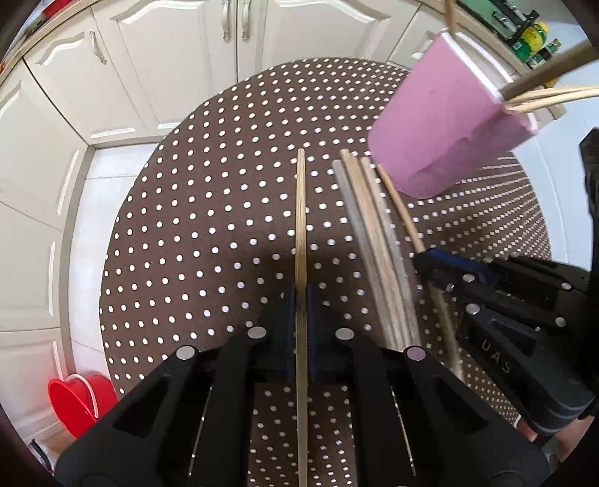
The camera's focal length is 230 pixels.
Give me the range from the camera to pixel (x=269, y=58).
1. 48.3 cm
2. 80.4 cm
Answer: 1
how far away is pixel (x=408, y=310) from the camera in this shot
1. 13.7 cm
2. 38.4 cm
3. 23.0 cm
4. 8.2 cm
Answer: 1
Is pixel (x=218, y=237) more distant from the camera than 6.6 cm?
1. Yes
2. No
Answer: 1
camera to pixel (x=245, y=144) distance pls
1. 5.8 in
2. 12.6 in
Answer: 1
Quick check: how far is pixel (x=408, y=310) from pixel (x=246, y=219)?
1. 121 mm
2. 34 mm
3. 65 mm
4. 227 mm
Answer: 1
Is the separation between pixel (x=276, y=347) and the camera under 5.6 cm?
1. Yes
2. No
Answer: 2
